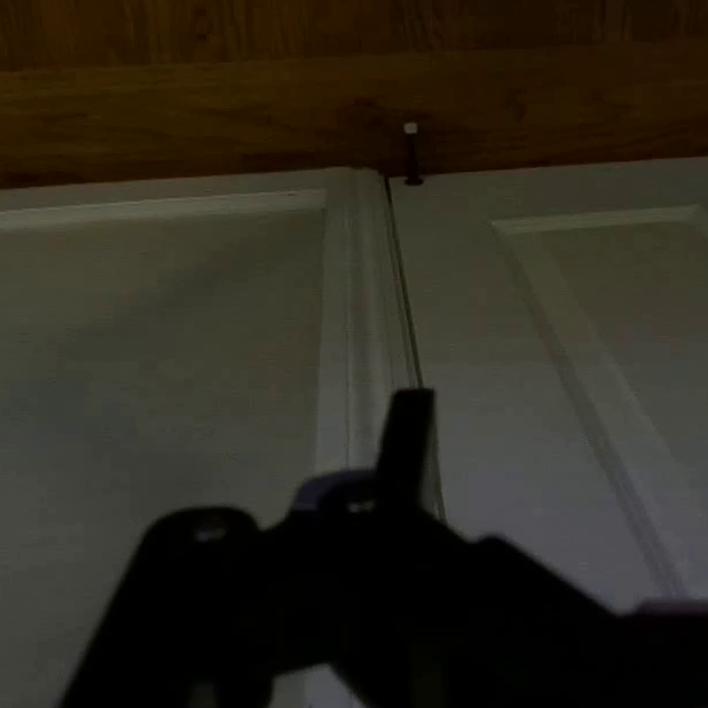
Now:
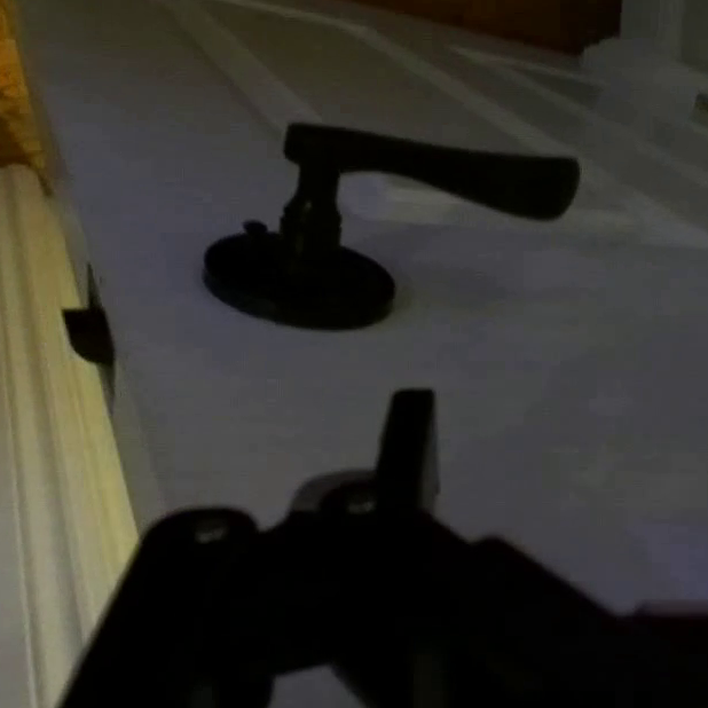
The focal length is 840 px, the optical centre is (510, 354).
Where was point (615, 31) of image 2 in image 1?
out of view
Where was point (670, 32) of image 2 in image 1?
out of view
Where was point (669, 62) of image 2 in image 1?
out of view
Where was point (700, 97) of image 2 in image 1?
out of view
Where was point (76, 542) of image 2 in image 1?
hidden
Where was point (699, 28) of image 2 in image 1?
out of view
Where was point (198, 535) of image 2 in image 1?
on the gripper
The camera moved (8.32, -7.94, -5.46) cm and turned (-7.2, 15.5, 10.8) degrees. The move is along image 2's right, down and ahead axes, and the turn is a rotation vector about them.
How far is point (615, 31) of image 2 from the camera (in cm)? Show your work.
Same point in image 1: out of view, so can't triangulate
Depth ~ 140.6 cm
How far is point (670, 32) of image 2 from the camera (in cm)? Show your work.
Same point in image 1: out of view, so can't triangulate
Depth ~ 128.7 cm
